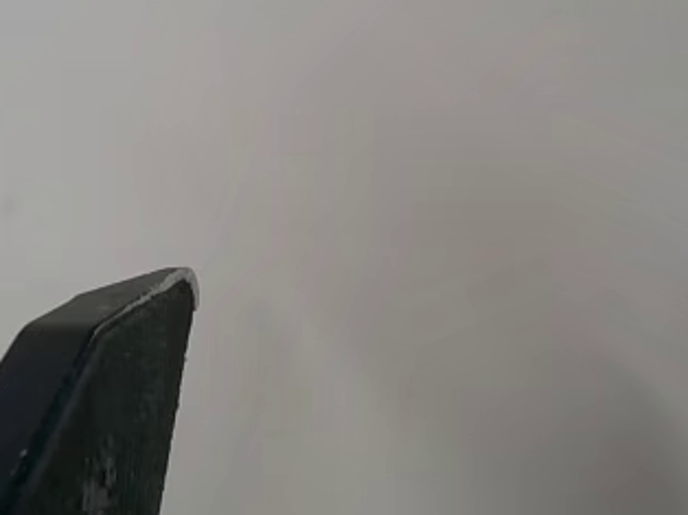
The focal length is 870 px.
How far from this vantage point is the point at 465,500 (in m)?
0.118

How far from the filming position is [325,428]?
4.84 inches

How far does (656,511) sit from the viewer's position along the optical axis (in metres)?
0.110

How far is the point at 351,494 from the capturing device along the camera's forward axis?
0.390 ft

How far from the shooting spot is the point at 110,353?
0.077m

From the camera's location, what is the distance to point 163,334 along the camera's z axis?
0.093 meters

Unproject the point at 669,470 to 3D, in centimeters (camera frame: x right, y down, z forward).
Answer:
(4.3, 2.8, 11.2)

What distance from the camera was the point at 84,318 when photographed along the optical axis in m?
0.079

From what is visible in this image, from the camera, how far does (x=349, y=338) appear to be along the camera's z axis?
5.06 inches

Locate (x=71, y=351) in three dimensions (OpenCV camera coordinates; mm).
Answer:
(-22, 8, 73)

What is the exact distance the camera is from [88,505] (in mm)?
71
